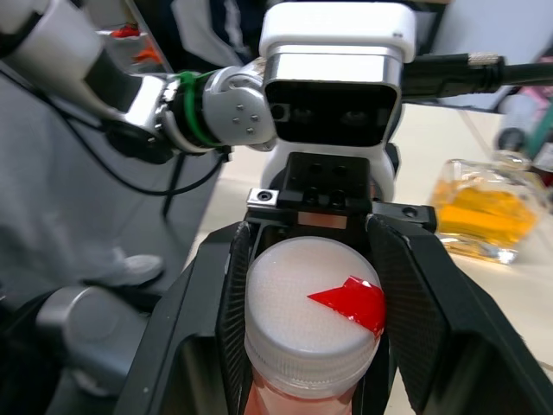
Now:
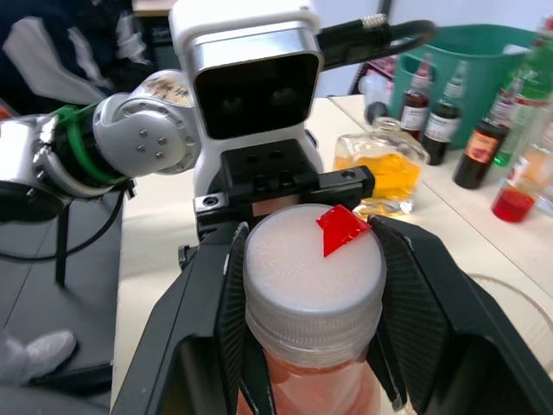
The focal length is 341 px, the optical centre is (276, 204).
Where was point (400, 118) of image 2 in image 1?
[535, 155]
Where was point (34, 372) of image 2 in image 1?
[127, 279]
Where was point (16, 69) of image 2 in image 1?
[176, 26]
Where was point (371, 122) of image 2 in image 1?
[500, 149]
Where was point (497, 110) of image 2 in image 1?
out of view
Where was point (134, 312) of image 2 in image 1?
hidden
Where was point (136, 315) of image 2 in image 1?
hidden
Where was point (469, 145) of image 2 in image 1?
out of view
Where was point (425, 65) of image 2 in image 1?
out of view
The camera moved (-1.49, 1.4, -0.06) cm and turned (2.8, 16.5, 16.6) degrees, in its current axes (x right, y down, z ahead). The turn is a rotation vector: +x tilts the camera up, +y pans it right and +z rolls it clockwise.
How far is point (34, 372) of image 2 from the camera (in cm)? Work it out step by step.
Match in image 1: (127, 279)
Lens distortion: small
With the camera's turn undone = (127, 279) rotated by (-2.8, -16.5, -16.6) degrees = (26, 376)
Disparity in x = 26 - 34 = -8 px, too small to triangulate
Estimated depth ≈ 89.8 cm
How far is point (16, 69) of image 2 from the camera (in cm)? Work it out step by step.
Match in image 1: (176, 26)
Lens distortion: small
With the camera's turn undone = (176, 26) rotated by (-2.8, -16.5, -16.6) degrees = (7, 75)
Disparity in x = 7 - 16 = -9 px, too small to triangulate
Estimated depth ≈ 75.7 cm
